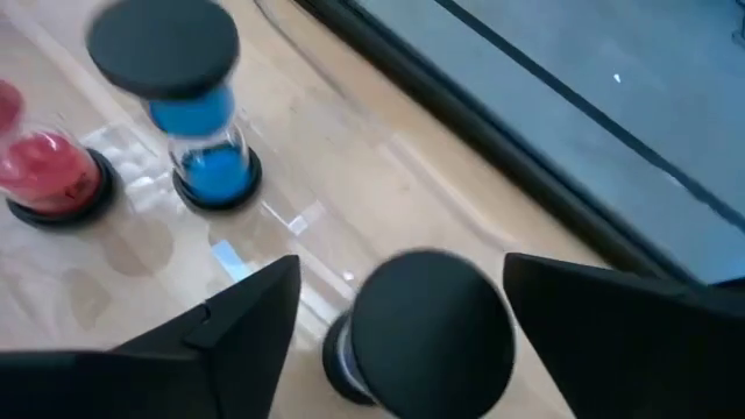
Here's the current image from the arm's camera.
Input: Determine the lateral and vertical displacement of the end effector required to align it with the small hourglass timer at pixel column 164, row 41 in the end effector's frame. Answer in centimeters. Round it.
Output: left by 8, up by 6
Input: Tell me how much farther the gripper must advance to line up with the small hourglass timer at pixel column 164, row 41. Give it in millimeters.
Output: 39
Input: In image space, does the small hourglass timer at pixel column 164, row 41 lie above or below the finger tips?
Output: above
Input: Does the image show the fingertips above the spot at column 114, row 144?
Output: no
